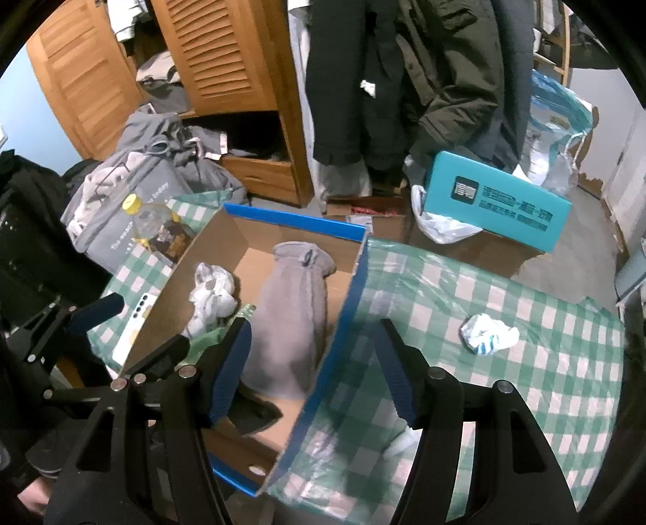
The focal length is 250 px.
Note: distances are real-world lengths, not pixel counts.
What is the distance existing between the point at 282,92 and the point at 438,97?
42.9 centimetres

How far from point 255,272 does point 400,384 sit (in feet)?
1.17

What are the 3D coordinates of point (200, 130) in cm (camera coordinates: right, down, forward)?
(-46.3, -54.0, 85.6)

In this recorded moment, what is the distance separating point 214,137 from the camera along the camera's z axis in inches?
34.36

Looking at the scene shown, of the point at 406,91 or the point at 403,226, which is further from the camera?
the point at 403,226

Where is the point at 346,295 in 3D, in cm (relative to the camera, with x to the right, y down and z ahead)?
(3.2, 3.2, 23.5)

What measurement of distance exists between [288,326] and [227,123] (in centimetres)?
96.7

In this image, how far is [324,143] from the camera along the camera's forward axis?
0.53 metres

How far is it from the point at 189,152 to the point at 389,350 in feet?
3.32

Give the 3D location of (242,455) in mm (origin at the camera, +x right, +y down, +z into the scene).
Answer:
(-84, 232, 222)

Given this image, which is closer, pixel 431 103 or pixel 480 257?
pixel 431 103

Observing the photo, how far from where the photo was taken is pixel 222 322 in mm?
353

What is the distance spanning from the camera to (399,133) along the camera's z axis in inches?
18.85

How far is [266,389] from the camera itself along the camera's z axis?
0.874 feet

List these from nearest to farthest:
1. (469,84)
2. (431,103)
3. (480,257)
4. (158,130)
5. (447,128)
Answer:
(469,84) → (447,128) → (431,103) → (480,257) → (158,130)

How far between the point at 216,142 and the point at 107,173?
1.747ft

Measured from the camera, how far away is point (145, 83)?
2.230 feet

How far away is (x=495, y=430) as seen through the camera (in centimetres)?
4.8

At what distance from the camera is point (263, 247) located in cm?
41.2

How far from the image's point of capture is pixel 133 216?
0.989 feet

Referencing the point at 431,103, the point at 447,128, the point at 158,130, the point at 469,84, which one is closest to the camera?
the point at 469,84

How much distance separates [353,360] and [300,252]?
15.8 cm

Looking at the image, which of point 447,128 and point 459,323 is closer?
point 459,323
